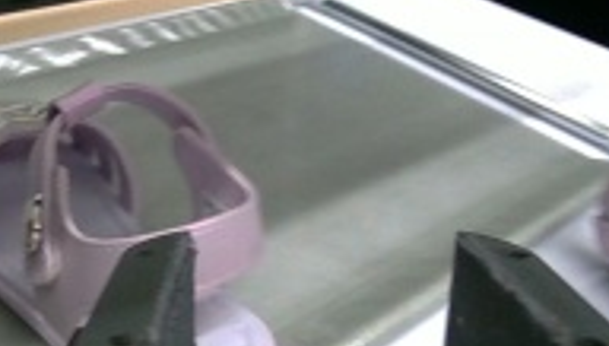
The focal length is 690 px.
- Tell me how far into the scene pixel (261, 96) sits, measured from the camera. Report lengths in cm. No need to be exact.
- 37 centimetres, roughly.
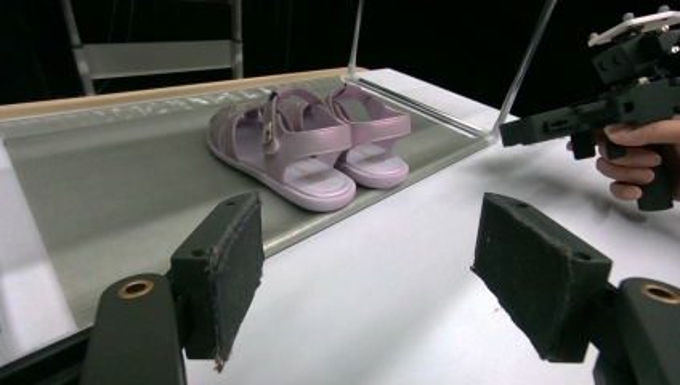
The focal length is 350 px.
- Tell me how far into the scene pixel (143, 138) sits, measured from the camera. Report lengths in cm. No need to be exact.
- 33 centimetres, roughly.
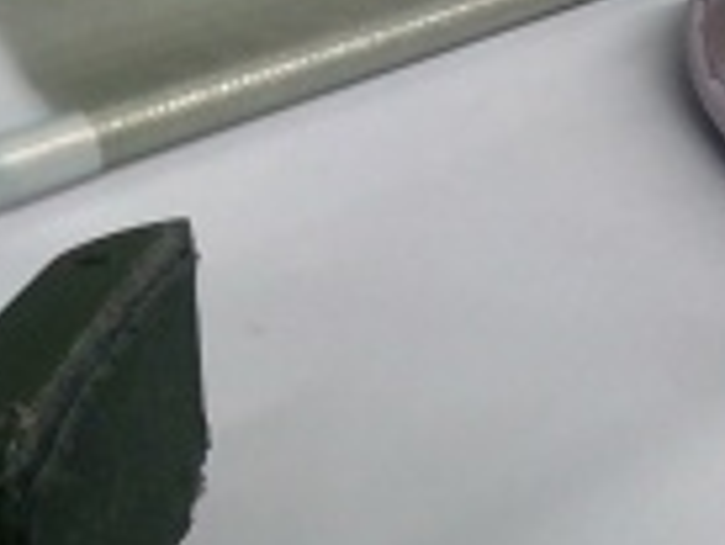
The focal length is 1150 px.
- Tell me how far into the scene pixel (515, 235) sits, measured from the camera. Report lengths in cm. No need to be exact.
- 21 centimetres, roughly.
